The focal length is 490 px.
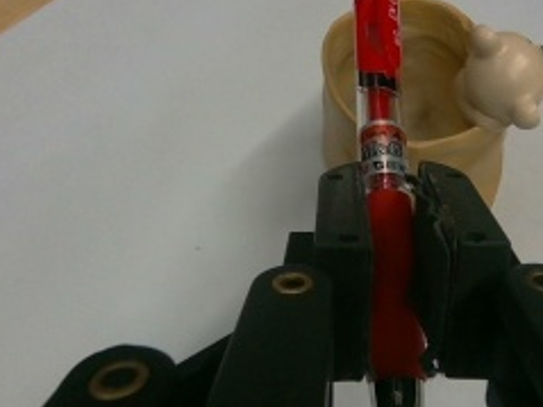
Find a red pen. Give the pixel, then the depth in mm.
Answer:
(380, 87), 115 mm

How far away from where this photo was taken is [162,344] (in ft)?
0.733

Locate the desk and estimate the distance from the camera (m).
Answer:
(89, 198), 0.267 m

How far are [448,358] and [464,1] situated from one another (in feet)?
0.919

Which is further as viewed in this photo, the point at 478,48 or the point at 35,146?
the point at 35,146

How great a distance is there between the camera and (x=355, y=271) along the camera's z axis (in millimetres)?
78

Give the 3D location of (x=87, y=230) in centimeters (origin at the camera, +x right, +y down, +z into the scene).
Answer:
(-8.9, 1.3, 25.8)

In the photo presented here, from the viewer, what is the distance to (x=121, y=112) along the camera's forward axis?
0.292 m

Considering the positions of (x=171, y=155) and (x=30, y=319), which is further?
(x=171, y=155)

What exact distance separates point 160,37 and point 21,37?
0.298ft

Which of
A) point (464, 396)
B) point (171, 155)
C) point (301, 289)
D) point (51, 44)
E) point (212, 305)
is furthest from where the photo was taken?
point (51, 44)

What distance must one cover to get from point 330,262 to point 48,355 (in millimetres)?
192

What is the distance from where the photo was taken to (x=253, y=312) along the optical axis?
0.068 metres

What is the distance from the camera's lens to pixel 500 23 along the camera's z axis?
280 mm

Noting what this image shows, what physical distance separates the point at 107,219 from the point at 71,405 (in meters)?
0.208

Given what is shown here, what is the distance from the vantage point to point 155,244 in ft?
0.813

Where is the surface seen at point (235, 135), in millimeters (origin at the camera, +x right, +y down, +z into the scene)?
(-19, -37, 271)

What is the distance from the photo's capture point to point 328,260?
0.079 meters

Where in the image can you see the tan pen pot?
(430, 130)

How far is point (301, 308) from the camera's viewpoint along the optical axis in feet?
0.225
